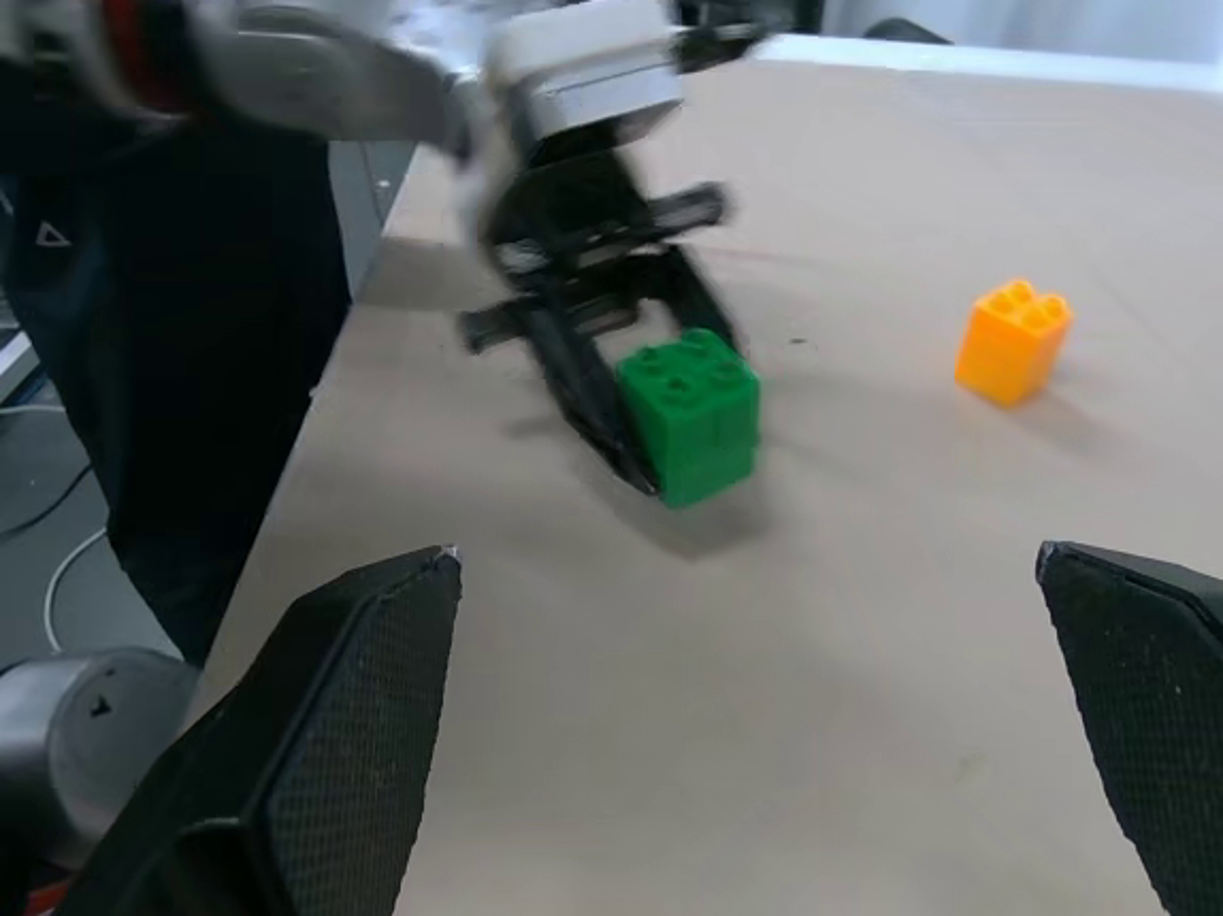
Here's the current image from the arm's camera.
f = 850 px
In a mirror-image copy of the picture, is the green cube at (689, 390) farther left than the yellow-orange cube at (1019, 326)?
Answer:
No.
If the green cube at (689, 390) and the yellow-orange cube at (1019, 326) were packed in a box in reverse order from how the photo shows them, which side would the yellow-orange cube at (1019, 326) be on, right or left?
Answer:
Left.
